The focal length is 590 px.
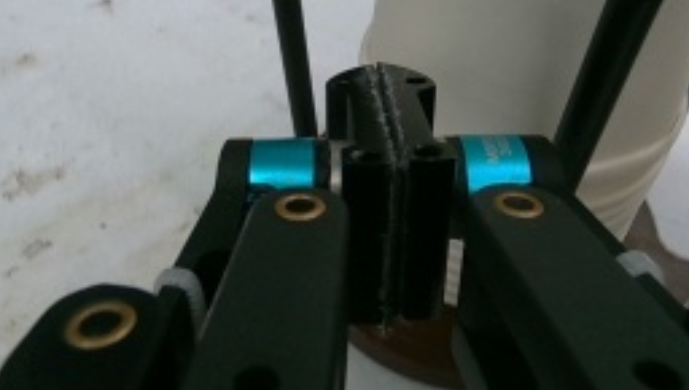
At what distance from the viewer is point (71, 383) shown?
1.89 inches

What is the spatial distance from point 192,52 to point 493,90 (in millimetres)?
175

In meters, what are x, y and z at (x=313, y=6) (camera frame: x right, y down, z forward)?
(-0.015, -0.089, 0.269)

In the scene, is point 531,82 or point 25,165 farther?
point 25,165

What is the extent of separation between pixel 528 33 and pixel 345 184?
47 mm

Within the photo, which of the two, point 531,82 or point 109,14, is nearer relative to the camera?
point 531,82

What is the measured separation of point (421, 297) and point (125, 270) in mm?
119

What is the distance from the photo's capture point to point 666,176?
19.9 centimetres

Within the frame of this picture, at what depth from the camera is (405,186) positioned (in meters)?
0.079

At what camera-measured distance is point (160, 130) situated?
0.216m

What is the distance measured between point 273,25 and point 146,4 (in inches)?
2.62

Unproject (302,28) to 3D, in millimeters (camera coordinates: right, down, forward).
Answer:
(-10, -39, 133)

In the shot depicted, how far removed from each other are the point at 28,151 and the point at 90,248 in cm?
5.6

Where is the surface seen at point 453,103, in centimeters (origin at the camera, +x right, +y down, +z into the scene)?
(2.0, -1.7, 10.7)

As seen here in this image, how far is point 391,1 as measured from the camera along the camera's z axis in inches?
4.54

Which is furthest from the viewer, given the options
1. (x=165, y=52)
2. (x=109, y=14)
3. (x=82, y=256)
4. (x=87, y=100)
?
(x=109, y=14)

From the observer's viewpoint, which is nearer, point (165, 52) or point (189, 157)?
point (189, 157)

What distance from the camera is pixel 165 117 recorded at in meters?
0.221

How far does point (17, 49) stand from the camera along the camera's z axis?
0.252 meters

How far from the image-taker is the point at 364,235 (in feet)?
0.264

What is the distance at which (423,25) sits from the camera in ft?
0.362

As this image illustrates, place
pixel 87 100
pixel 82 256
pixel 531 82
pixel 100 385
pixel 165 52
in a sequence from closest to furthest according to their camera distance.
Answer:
pixel 100 385
pixel 531 82
pixel 82 256
pixel 87 100
pixel 165 52

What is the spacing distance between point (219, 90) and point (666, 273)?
0.167m
